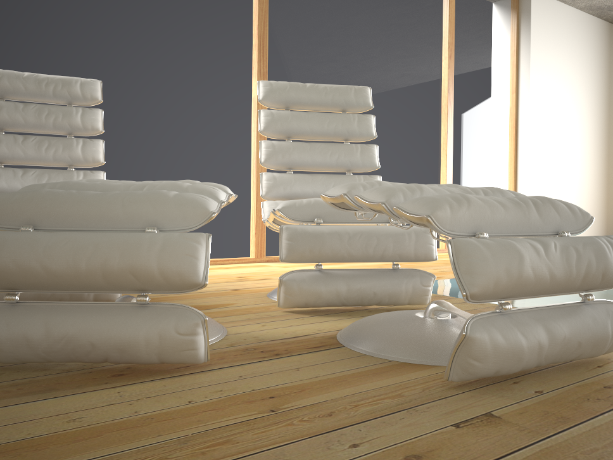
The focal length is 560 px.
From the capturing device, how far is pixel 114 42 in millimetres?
3130

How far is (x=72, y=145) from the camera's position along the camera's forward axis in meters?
2.51

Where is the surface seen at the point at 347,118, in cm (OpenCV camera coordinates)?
(20, -52, 263)

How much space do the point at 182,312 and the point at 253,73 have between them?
2724 millimetres

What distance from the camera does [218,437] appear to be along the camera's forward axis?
88 cm

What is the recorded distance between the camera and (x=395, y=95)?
4.42 meters

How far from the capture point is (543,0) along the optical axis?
5.31 m

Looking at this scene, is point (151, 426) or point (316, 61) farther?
point (316, 61)

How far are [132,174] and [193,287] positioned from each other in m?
2.19

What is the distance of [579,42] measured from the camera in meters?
5.72

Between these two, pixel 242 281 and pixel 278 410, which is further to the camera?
pixel 242 281

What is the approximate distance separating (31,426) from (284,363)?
1.79 ft

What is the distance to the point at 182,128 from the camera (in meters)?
3.38

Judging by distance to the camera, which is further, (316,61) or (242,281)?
(316,61)

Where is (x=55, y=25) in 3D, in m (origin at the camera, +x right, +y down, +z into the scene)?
(-1.32, -1.08, 2.95)

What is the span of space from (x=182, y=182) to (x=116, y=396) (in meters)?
0.63

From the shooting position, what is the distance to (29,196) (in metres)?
1.31

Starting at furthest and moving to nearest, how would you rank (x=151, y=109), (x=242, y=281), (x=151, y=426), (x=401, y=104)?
1. (x=401, y=104)
2. (x=151, y=109)
3. (x=242, y=281)
4. (x=151, y=426)

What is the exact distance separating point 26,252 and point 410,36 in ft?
13.0

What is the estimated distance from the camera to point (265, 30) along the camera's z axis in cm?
367

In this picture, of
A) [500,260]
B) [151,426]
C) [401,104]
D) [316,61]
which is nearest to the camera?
[151,426]

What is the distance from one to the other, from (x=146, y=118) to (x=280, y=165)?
1135mm

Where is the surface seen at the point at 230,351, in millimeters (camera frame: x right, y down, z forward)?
(-188, 301, 1407)
